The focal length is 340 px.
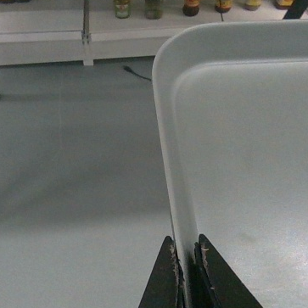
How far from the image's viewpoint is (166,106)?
0.142 metres

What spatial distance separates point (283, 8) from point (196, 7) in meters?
0.371

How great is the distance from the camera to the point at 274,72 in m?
0.154

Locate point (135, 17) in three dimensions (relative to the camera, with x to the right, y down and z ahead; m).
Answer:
(-0.075, -0.540, 1.372)

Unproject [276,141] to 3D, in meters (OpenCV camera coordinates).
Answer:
(0.047, -0.005, 0.132)

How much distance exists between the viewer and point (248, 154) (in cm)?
12.8

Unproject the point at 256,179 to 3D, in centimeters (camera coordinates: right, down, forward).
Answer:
(3.6, 0.9, 12.1)

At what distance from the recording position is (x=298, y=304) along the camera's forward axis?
0.096m

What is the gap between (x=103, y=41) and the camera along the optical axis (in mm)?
1335

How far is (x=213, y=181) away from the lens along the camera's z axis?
121mm

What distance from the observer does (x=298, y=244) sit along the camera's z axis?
106 mm

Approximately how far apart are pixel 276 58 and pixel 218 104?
3.9 centimetres

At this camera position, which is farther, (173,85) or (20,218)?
(20,218)

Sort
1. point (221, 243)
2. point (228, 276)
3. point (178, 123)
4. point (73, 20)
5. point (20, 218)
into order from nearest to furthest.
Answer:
point (228, 276) < point (221, 243) < point (178, 123) < point (20, 218) < point (73, 20)

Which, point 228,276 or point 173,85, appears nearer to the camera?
point 228,276

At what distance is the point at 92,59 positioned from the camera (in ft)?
4.570

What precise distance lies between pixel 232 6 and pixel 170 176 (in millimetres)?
1484

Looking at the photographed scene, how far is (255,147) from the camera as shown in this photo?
0.427 ft

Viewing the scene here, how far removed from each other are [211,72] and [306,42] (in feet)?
0.146

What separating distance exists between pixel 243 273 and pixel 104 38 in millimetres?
1330

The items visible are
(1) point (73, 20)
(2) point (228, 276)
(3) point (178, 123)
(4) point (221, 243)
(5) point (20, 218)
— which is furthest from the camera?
(1) point (73, 20)

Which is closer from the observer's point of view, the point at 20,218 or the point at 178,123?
the point at 178,123

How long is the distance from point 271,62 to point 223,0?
1.351m
